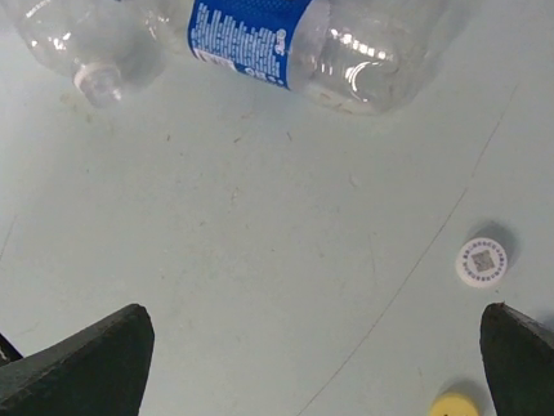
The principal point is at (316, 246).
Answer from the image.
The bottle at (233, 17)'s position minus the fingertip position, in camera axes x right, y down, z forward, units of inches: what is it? (-2.0, -6.3, 7.5)
